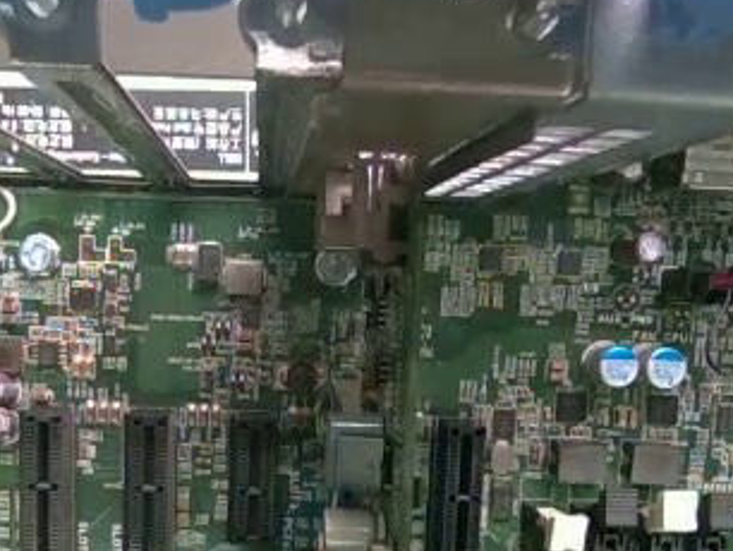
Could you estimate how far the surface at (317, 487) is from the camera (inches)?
7.4in

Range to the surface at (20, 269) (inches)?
7.2in

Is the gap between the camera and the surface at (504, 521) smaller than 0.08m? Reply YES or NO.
NO

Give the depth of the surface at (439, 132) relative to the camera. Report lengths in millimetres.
110mm

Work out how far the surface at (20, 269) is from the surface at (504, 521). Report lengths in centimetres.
11.0cm

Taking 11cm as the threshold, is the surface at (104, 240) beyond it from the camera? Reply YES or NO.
YES

